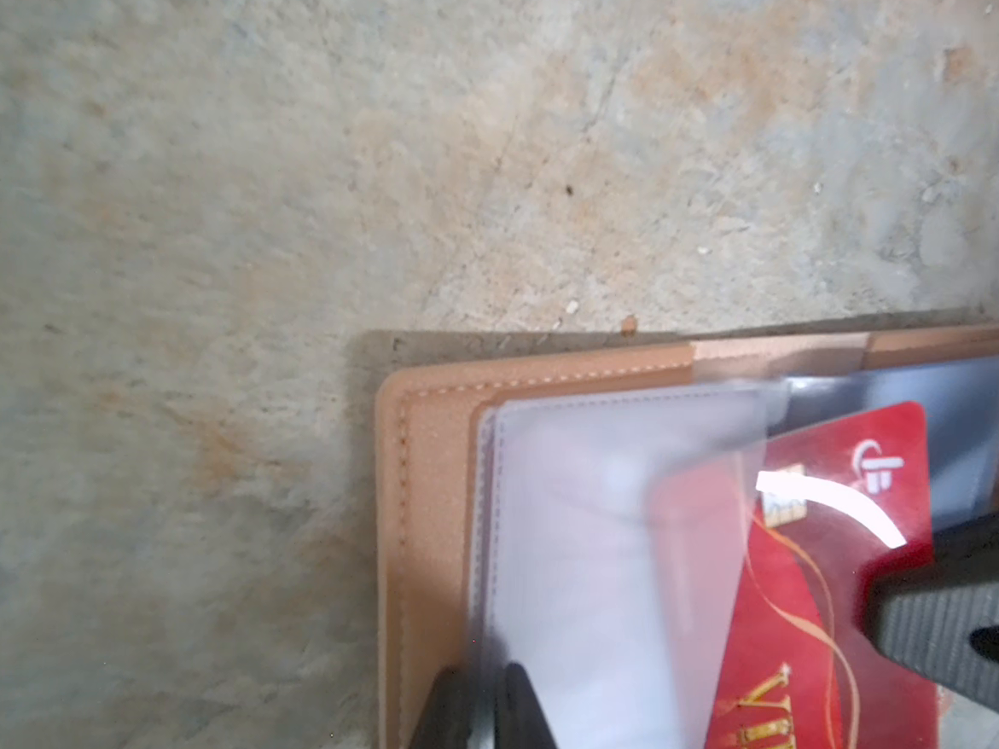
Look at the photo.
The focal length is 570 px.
1. Is the tan card holder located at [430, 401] inside 30 millimeters of the manipulator's finger tips? True or false?
False
2. What planar nudge makes the fingers point straight at the red card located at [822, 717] in mm?
75 millimeters right and 28 millimeters down
3. Tell me whether the jaws would still fall short of the red card once pushed 30 millimeters along their axis. True or false?
False
